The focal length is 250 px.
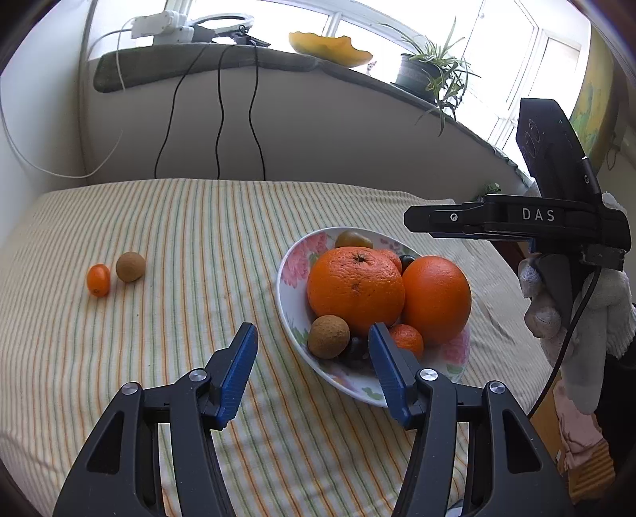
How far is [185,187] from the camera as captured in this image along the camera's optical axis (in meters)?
0.27

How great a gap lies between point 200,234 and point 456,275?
235 mm

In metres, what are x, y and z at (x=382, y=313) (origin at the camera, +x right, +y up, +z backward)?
(0.045, -0.033, -0.153)

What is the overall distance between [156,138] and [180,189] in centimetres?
19.5

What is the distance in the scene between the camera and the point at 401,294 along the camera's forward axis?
163mm

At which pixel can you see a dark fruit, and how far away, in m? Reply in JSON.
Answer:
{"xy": [355, 349], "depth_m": 0.146}

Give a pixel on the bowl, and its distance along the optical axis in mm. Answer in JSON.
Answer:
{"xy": [292, 274], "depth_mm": 187}

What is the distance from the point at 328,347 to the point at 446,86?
0.54 m

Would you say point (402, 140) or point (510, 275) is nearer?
point (510, 275)

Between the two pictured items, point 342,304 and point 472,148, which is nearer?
point 342,304

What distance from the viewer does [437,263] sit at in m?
0.18

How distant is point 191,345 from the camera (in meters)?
0.15

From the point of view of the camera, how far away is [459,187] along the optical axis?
26.81 inches

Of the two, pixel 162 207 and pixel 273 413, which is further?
pixel 162 207

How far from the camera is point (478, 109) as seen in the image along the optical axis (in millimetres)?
1225

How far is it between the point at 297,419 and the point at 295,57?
1.646 feet

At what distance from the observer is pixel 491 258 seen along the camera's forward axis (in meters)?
0.36

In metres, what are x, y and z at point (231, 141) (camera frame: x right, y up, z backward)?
(-0.152, 0.229, -0.397)

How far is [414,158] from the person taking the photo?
55.4 cm
